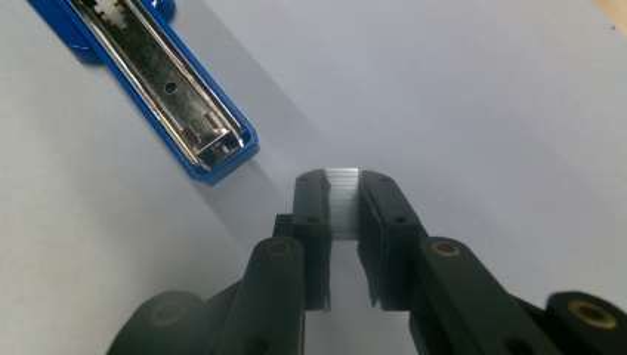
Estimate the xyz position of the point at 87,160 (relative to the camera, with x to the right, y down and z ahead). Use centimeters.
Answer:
(-9.5, -0.7, 13.5)

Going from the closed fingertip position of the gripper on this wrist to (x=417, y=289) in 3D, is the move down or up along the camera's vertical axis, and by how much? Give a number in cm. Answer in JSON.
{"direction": "down", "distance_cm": 1.8}

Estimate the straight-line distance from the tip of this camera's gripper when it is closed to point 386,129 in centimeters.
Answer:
4.7

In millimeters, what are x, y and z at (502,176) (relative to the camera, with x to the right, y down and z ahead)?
(83, 0, 140)

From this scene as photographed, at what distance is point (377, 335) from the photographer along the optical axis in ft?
0.42

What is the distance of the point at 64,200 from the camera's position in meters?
0.13

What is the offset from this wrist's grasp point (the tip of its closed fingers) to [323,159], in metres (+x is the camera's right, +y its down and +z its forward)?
(-0.004, -0.014, 0.027)

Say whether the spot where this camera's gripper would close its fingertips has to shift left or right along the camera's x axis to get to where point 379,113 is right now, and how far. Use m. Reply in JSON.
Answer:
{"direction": "right", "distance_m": 0.021}

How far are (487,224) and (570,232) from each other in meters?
0.04

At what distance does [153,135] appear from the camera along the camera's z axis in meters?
0.14

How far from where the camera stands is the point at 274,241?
0.233ft

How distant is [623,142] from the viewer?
0.476 ft

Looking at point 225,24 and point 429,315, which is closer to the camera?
point 429,315

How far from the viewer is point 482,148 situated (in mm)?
142

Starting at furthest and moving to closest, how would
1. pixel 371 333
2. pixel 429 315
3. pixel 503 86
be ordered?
pixel 503 86, pixel 371 333, pixel 429 315

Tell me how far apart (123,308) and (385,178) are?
0.369ft

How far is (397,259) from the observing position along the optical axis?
2.90 inches

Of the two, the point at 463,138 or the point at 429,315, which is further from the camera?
the point at 463,138

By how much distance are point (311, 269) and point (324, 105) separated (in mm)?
88

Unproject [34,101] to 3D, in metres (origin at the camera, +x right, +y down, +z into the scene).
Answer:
(-0.121, -0.033, 0.139)

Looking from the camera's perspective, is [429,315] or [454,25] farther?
[454,25]

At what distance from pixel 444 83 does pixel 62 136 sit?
170 millimetres

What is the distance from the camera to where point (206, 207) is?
0.13m

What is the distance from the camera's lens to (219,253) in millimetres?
130

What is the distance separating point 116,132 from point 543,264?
0.624 ft

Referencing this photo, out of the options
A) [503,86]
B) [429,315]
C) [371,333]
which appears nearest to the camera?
[429,315]

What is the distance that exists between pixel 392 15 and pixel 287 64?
5.6 cm
